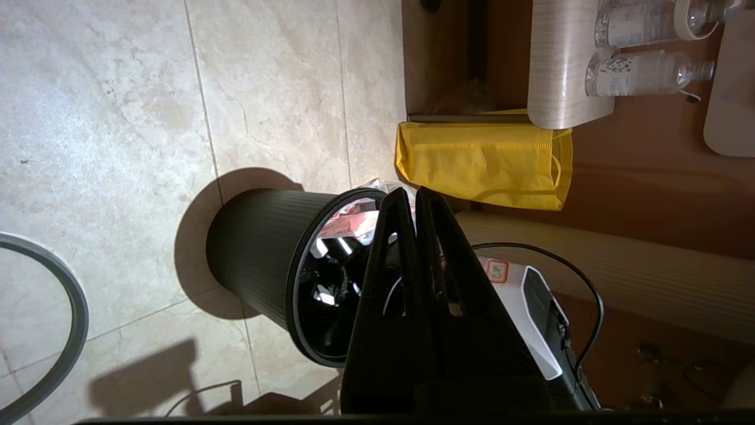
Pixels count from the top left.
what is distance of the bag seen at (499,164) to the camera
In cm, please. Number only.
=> 80.6
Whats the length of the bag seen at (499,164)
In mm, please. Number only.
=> 436
